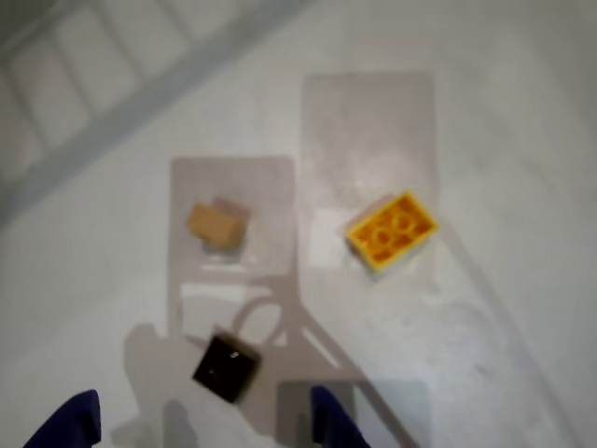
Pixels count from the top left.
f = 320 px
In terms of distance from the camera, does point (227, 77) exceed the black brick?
yes

